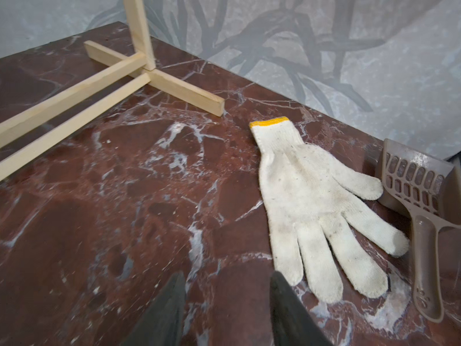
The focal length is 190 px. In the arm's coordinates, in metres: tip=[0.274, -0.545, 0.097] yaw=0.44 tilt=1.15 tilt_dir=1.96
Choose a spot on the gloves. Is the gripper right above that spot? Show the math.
Gloves: pixel (310, 191)
Spot straight below the gripper: (215, 305)
Offset right in the picture ≈ 0.107 m
Offset up in the picture ≈ 0.105 m
Picture right, in the arm's axes = (cos(yaw), sin(yaw)) = (cos(0.44), sin(0.44)) = (0.905, 0.426)
Picture up, in the arm's axes = (-sin(yaw), cos(yaw)) = (-0.426, 0.905)
Move = offset right * picture right + offset up * picture up = 0.107 * (0.905, 0.426) + 0.105 * (-0.426, 0.905) = (0.052, 0.141) m
Goal = tip + move = (0.274, -0.545) + (0.052, 0.141) = (0.326, -0.404) m
Length of the move = sqrt(0.052^2 + 0.141^2) = 0.150 m
Lined up (within 0.02 m)? 0.150 >= 0.02, so no
